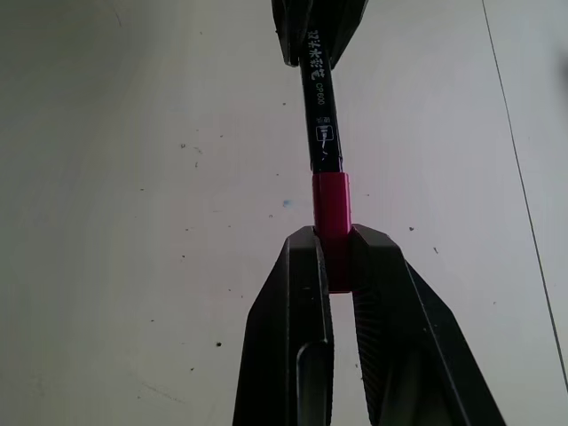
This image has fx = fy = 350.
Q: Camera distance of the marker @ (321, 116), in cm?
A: 10.2
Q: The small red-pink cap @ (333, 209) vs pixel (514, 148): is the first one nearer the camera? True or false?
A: true
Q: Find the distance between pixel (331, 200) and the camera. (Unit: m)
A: 0.096
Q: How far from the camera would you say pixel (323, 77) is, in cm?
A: 10.4
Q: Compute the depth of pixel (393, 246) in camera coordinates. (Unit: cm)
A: 8.0
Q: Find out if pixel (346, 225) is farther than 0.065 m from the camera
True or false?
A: true
